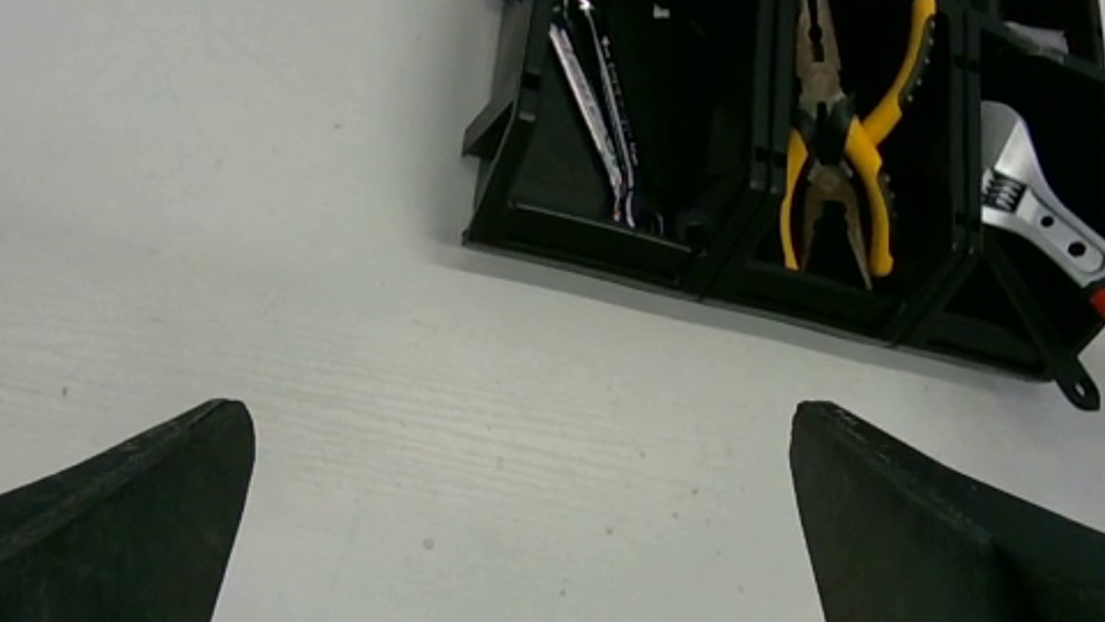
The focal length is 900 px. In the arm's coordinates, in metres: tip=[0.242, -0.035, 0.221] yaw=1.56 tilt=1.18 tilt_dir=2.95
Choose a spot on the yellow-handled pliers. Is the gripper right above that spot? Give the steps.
Yellow-handled pliers: at (841, 141)
Going straight down, the gripper lands at: (305, 499)
Error right in the picture ≈ 0.243 m
Error up in the picture ≈ 0.179 m
Picture right, in the arm's axes = (cos(yaw), sin(yaw)) = (cos(1.56), sin(1.56)) = (0.011, 1.000)
Picture up, in the arm's axes = (-sin(yaw), cos(yaw)) = (-1.000, 0.011)
Move = error right × picture right + error up × picture up = 0.243 × (0.011, 1.000) + 0.179 × (-1.000, 0.011) = (-0.176, 0.245) m
New position = tip + move = (0.242, -0.035) + (-0.176, 0.245) = (0.066, 0.210) m
Distance to move = √((-0.176)² + 0.245²) = 0.302 m
Lined up (within 0.02 m)? 0.302 ≥ 0.02, so no
